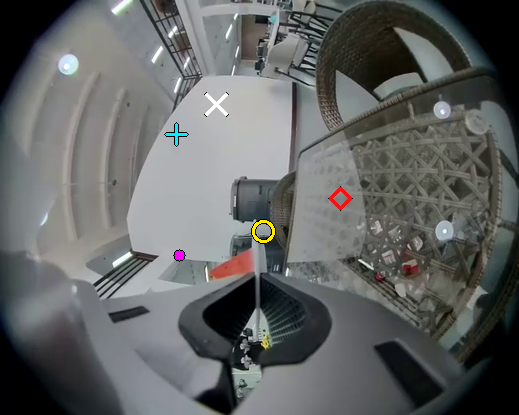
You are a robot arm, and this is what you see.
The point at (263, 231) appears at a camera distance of 202 centimeters.
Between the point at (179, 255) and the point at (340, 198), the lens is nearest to the point at (340, 198).
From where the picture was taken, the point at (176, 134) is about 179 centimeters away.
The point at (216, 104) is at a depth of 180 centimeters.
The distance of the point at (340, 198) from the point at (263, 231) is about 180 centimeters.
